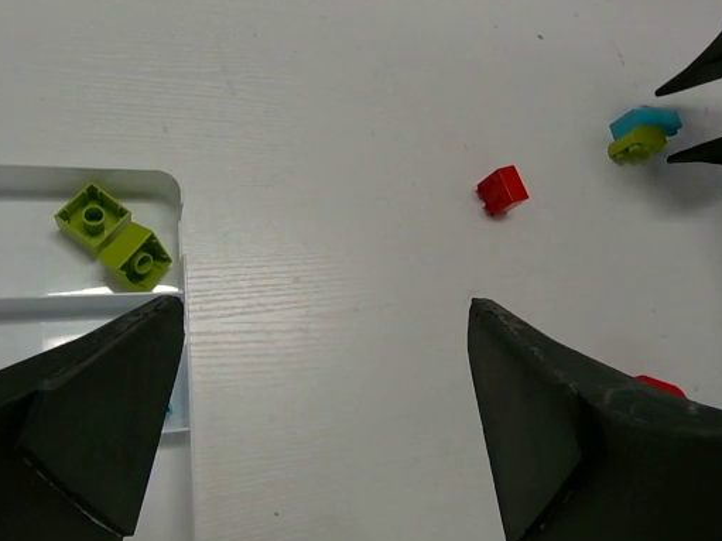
Q1. Which is the closer of the two, pixel (529, 523) or the tray at (43, 307)?
1. pixel (529, 523)
2. the tray at (43, 307)
A1. 1

Q2. Which is the closer of the two, pixel (85, 469) or pixel (69, 256)?
1. pixel (85, 469)
2. pixel (69, 256)
A2. 1

Q3. Which is the closer of the two, pixel (565, 432) or pixel (235, 314)?
1. pixel (235, 314)
2. pixel (565, 432)
A3. 2

